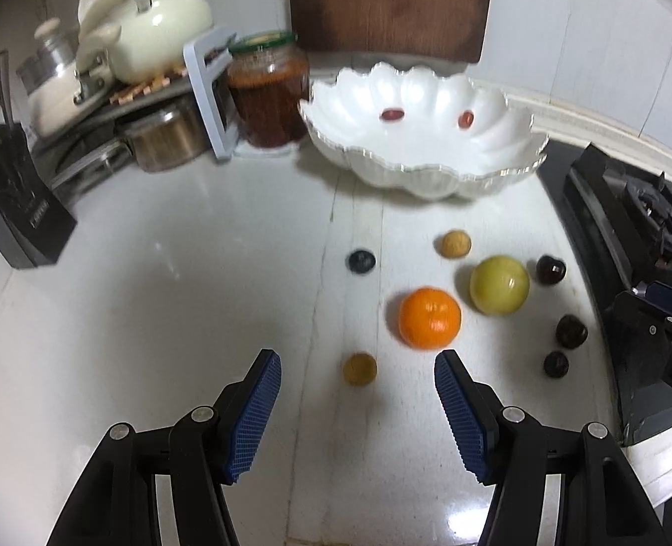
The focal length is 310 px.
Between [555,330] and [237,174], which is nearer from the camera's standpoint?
[555,330]

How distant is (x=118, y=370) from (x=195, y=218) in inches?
7.10

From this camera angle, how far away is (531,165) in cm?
22.9

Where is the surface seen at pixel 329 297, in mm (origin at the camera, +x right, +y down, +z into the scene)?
(-5, 20, 243)

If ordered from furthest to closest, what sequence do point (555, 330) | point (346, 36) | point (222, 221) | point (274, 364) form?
1. point (346, 36)
2. point (222, 221)
3. point (555, 330)
4. point (274, 364)

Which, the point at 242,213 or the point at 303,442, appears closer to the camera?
the point at 303,442

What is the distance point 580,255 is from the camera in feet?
0.795

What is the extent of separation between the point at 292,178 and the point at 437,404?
27.2 cm

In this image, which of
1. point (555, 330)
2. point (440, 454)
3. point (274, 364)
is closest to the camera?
point (274, 364)

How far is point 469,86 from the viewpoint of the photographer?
0.354 metres

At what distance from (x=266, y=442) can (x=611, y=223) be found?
0.395 m

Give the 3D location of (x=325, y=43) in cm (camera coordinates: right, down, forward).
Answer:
(-2.1, -32.4, 34.3)

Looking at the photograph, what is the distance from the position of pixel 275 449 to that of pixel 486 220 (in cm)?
27.7

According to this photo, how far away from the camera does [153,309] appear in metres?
0.249

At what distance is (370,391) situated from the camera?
19.8 centimetres

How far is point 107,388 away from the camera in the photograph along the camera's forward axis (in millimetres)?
205

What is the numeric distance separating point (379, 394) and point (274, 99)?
32.1 cm

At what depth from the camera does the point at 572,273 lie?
9.27 inches

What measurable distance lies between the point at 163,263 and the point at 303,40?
34.9 centimetres

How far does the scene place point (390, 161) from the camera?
329mm

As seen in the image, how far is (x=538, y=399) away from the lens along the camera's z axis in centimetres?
17.8

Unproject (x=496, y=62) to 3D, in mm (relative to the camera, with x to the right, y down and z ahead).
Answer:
(241, -331, 344)
